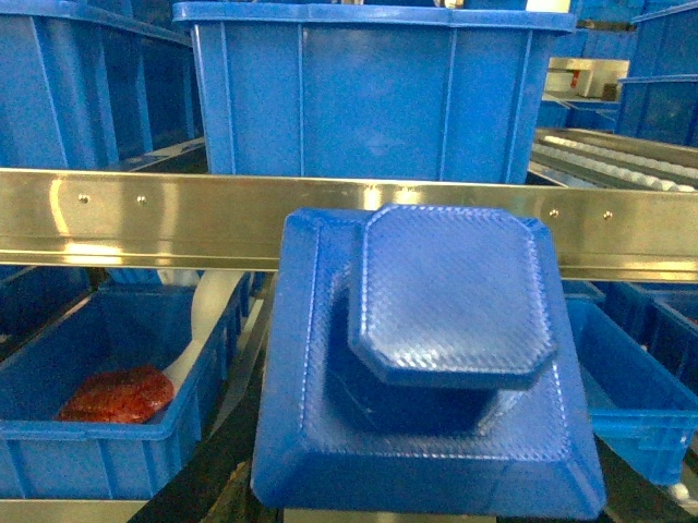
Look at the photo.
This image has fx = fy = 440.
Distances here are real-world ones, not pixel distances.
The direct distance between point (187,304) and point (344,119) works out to 80.8 centimetres.
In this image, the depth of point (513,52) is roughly 38.9 centimetres.
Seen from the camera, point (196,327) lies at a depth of 105.0 centimetres.
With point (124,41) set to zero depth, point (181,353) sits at 64.7 centimetres.
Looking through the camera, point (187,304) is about 107.0 centimetres away.
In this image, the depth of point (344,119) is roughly 40.6 centimetres.
